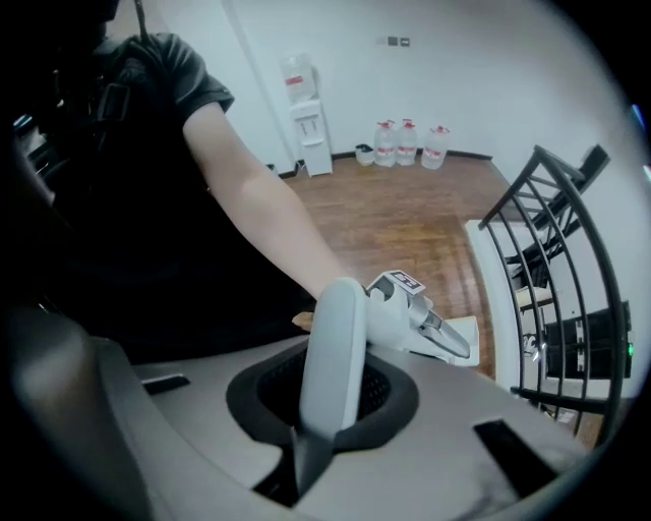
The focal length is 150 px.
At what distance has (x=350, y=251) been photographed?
52.31 inches

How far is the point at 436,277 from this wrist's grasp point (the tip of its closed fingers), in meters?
1.331

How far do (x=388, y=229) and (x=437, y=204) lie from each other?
0.651 meters

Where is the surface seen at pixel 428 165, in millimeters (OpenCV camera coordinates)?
(1267, -1141, 1505)

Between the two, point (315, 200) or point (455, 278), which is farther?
point (315, 200)

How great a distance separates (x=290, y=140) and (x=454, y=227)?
199.9 cm

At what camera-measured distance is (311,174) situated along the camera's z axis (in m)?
1.816

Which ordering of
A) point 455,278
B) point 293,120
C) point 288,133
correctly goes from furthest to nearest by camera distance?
1. point 288,133
2. point 293,120
3. point 455,278

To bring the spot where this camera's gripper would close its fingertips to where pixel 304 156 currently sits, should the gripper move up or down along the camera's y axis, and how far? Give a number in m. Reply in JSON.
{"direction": "up", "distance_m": 1.232}

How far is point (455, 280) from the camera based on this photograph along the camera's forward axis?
1.030 m

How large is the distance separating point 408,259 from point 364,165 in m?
1.336

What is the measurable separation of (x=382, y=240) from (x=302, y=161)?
1566 millimetres

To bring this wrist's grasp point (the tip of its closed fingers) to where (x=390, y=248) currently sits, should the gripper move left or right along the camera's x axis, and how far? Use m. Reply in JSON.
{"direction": "right", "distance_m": 0.561}

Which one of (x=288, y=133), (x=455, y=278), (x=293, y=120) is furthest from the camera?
(x=288, y=133)

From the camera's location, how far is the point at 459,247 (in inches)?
43.86

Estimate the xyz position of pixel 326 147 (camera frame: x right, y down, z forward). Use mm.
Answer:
(5, -1224, 1474)

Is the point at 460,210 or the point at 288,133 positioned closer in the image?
the point at 460,210

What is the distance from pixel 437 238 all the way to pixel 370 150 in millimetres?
1292

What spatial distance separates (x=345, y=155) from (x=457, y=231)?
5.334 ft

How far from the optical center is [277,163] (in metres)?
1.717

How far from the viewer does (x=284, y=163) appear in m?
1.723

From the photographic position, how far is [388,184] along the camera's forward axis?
1.547 metres

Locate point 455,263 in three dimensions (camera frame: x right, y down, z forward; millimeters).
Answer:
(1102, 42, 1077)

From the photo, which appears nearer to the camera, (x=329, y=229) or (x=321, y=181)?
(x=329, y=229)

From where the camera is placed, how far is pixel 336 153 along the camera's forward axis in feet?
5.897

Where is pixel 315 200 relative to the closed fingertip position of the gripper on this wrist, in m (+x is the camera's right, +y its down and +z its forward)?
(-0.103, -0.696, 1.554)

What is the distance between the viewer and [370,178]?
5.360 feet
